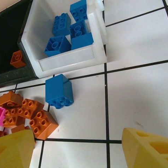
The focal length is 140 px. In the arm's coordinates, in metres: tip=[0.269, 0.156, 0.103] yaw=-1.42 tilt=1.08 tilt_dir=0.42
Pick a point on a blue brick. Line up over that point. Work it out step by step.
Blue brick: at (59, 91)
Going straight down, the gripper lands at: (112, 150)
Gap right in the image ≈ -0.056 m
Gap up in the image ≈ 0.078 m
Image right, in the arm's axes = (cos(yaw), sin(yaw)) = (cos(-1.42), sin(-1.42)) = (0.150, -0.989)
Image up, in the arm's axes = (-sin(yaw), cos(yaw)) = (0.989, 0.150)
Move = gap right × image right + gap up × image up = -0.056 × (0.150, -0.989) + 0.078 × (0.989, 0.150) = (0.069, 0.067) m
Target = tip + move = (0.269, 0.156) + (0.069, 0.067) = (0.338, 0.223) m
Length of the move = √(0.069² + 0.067²) = 0.096 m
Lined up before the move (within 0.02 m)? 0.096 ≥ 0.02, so no
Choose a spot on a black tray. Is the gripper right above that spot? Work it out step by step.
Black tray: at (0, 45)
Going straight down, the gripper lands at: (112, 150)
Gap right in the image ≈ -0.204 m
Gap up in the image ≈ 0.224 m
Image right, in the arm's axes = (cos(yaw), sin(yaw)) = (cos(-1.42), sin(-1.42)) = (0.150, -0.989)
Image up, in the arm's axes = (-sin(yaw), cos(yaw)) = (0.989, 0.150)
Move = gap right × image right + gap up × image up = -0.204 × (0.150, -0.989) + 0.224 × (0.989, 0.150) = (0.191, 0.235) m
Target = tip + move = (0.269, 0.156) + (0.191, 0.235) = (0.460, 0.391) m
Length of the move = √(0.191² + 0.235²) = 0.303 m
Lined up (within 0.02 m)? 0.303 ≥ 0.02, so no
